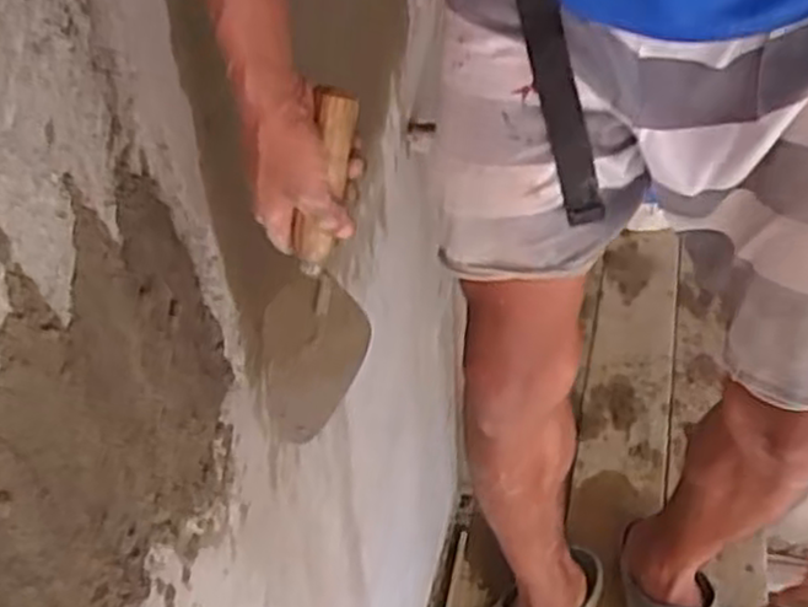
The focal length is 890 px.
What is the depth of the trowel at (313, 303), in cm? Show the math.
Edges: (316, 89), (316, 437)
Physical size: about 26.7 cm
Apparent size = 437 - 89 = 348 px
Depth = focal length * physical size / apparent size = 890 * 26.7 / 348 = 68.3 cm
